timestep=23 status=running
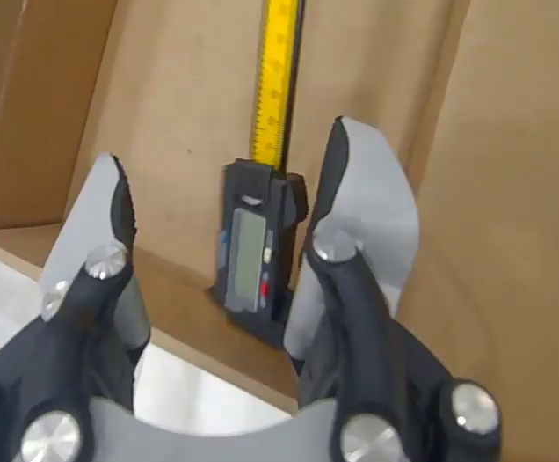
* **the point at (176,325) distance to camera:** 19.2 centimetres
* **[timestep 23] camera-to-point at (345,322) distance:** 8.0 centimetres
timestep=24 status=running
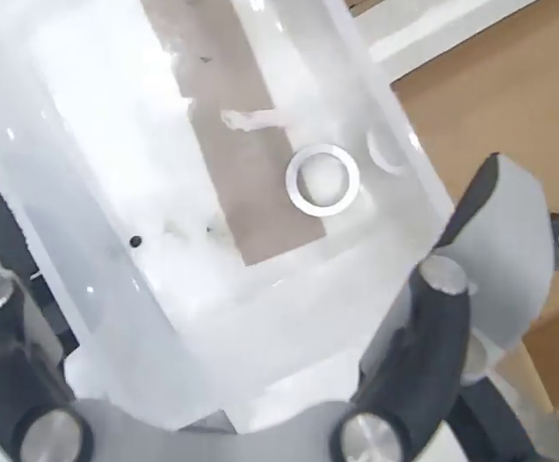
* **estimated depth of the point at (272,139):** 29.4 centimetres
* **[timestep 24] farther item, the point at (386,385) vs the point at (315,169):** the point at (315,169)
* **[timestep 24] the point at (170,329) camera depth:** 31.6 centimetres
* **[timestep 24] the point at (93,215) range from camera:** 29.1 centimetres
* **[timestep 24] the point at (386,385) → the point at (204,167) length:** 24.0 centimetres
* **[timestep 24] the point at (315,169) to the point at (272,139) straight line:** 3.7 centimetres
